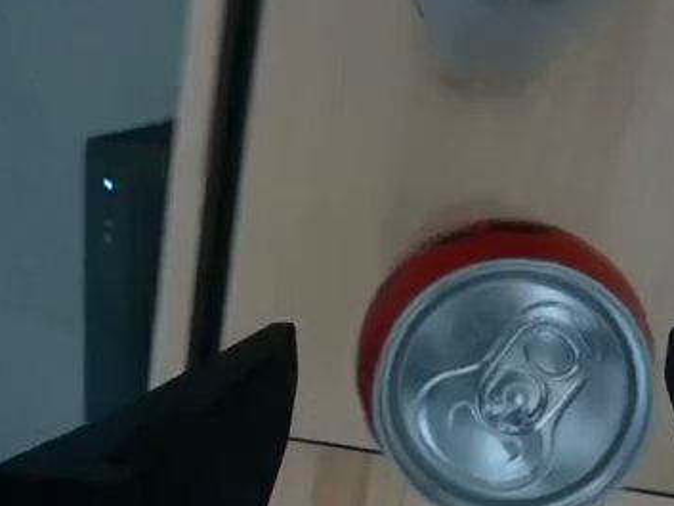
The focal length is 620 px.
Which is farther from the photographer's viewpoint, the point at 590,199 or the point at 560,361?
the point at 590,199

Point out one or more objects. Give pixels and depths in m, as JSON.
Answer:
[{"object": "red can", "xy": [518, 388], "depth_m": 0.106}]

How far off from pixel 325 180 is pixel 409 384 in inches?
5.28

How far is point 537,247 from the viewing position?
10.7cm

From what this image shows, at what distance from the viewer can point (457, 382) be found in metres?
0.11

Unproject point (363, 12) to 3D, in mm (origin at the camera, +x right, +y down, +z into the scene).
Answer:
(10, -86, 223)

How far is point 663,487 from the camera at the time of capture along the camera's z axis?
0.734 feet

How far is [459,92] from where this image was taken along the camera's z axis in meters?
0.22

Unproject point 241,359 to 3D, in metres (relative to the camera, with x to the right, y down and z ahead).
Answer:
(-0.013, 0.015, 0.089)

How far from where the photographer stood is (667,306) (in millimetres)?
216

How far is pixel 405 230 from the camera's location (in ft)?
0.75

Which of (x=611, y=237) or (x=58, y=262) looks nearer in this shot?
(x=611, y=237)

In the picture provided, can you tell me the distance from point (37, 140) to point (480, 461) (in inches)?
45.84

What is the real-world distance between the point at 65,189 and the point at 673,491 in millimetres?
1097

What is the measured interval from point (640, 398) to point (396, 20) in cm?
16.5

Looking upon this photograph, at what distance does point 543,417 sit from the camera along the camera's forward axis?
0.349 feet

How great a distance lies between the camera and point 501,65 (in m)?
0.22

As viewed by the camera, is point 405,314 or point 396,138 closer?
point 405,314
